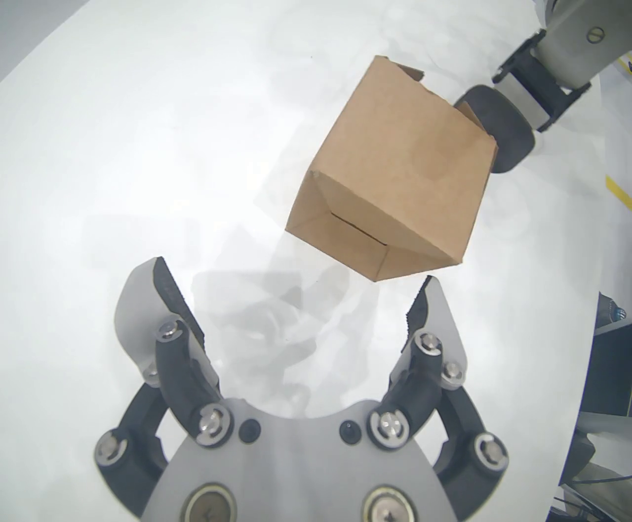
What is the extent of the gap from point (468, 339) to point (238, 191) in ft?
0.718

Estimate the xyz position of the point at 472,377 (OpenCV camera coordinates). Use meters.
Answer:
(0.139, 0.092, 0.186)

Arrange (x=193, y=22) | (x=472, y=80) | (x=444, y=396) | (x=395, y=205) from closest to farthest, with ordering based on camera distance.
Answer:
(x=444, y=396) < (x=395, y=205) < (x=193, y=22) < (x=472, y=80)

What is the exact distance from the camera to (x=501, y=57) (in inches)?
10.55

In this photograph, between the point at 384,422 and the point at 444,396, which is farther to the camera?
the point at 444,396

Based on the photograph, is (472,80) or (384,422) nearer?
(384,422)

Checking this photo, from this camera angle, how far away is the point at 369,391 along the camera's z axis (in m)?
0.163

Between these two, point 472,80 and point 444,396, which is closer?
point 444,396

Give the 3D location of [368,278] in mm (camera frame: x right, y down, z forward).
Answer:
(50, 10, 179)

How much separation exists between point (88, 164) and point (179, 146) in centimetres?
6.2

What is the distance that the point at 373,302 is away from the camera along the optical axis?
0.581 ft

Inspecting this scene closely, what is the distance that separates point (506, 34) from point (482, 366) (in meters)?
0.429

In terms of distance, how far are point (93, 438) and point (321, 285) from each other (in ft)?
0.544

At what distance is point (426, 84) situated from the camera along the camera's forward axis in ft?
0.749

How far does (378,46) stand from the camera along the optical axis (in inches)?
8.78

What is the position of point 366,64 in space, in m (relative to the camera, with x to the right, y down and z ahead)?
(0.062, -0.192, 0.216)

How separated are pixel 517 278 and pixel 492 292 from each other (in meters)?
0.038

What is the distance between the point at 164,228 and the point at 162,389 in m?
0.122

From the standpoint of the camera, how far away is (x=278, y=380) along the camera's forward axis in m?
0.153

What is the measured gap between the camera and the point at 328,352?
0.163 m

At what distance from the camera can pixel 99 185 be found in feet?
0.496

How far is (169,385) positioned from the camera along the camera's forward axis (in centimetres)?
6.2

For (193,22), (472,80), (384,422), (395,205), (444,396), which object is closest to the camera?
(384,422)
